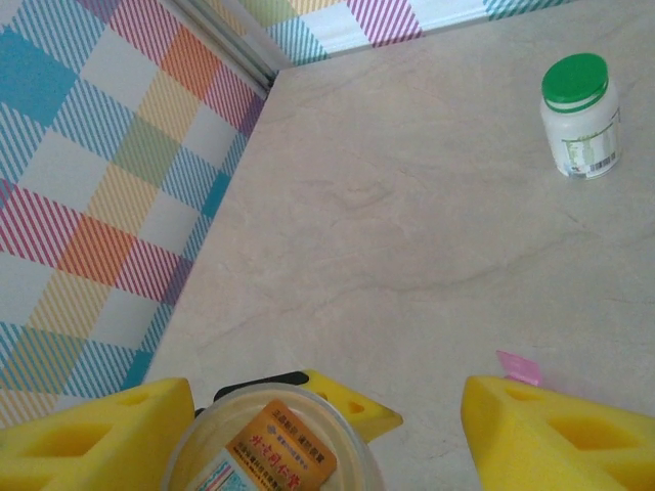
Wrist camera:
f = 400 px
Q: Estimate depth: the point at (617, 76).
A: 37.0 centimetres.
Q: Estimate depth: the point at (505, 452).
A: 7.4 centimetres.
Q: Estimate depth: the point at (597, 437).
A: 6.9 centimetres.
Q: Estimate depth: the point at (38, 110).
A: 53.0 centimetres.
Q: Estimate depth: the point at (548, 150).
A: 38.1 centimetres.
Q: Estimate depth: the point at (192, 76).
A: 68.5 centimetres.
